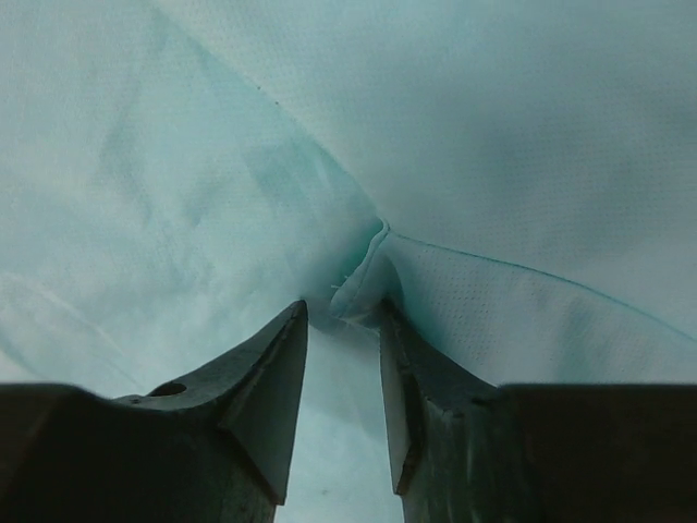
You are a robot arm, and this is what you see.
1. Compare the depth of the spot at <652, 198> and the spot at <343, 445>. Which is farther?
[A] the spot at <652, 198>
[B] the spot at <343, 445>
B
2. Compare the depth of the spot at <565, 427> and the spot at <411, 73>. Which is farther?
[A] the spot at <411, 73>
[B] the spot at <565, 427>
A
3. Compare the depth of the spot at <266, 275> and the spot at <600, 170>. Which is farther?
[A] the spot at <600, 170>
[B] the spot at <266, 275>
B
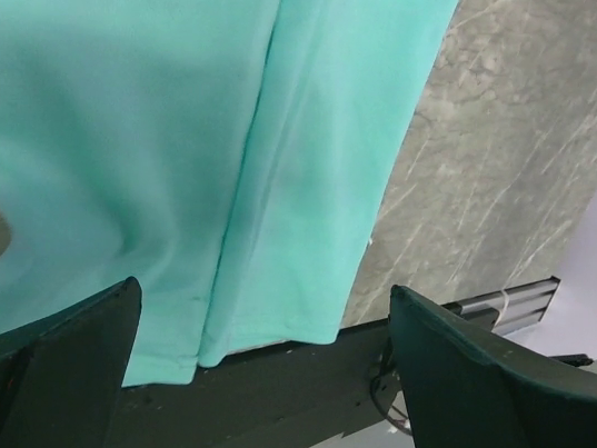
4. Compare the depth of the spot at <401, 102> and the spot at <548, 370>. Which is farther?
[A] the spot at <401, 102>
[B] the spot at <548, 370>
A
5. Compare the depth of the spot at <232, 11> and the spot at <554, 379>. Which is farther?
[A] the spot at <554, 379>
[B] the spot at <232, 11>
B
6. Compare the depth of the spot at <374, 91> and the spot at <16, 48>. Which is farther?
[A] the spot at <374, 91>
[B] the spot at <16, 48>
A
